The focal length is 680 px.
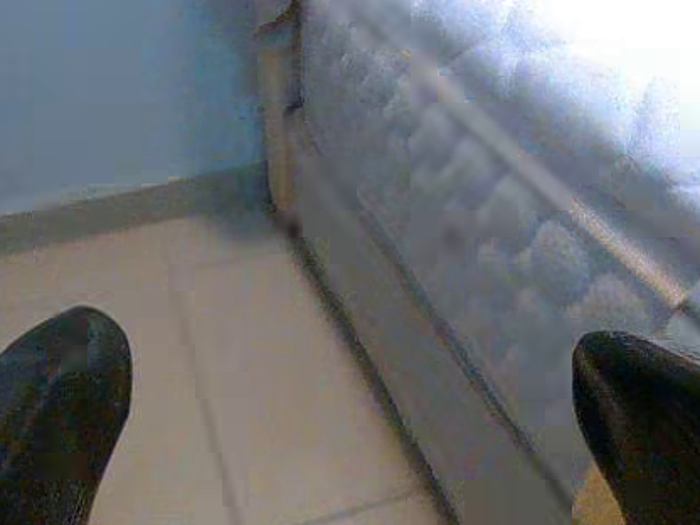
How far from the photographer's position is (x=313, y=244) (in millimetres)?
1093

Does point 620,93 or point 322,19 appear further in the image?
point 322,19

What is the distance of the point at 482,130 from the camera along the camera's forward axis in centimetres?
54.4

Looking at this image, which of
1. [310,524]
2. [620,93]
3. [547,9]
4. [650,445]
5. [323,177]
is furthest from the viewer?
[323,177]

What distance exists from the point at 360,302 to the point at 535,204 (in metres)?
0.45

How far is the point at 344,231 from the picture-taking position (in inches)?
36.30

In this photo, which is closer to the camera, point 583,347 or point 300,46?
point 583,347

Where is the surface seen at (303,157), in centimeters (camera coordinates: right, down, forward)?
(-7.3, -15.9, 104.9)

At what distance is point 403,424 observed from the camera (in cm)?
93.3

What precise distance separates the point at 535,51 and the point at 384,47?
0.24m

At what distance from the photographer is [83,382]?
80 millimetres

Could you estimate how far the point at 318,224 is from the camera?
103.7 cm

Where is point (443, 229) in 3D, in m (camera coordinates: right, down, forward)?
(0.082, -0.028, 0.616)

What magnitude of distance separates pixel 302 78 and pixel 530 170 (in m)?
0.61

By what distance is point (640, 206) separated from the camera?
1.343ft

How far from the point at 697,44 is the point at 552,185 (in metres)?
0.13

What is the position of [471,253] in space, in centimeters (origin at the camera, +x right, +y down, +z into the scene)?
(9.8, -0.7, 56.5)

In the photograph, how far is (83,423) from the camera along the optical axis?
0.262 ft

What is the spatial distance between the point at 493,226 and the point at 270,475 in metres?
0.51

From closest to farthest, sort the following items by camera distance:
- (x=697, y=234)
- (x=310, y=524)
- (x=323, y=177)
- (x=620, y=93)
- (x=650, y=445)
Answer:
(x=650, y=445) < (x=697, y=234) < (x=620, y=93) < (x=310, y=524) < (x=323, y=177)

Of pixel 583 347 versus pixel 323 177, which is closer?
pixel 583 347

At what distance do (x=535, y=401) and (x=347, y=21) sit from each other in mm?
518

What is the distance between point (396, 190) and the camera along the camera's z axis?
28.29 inches
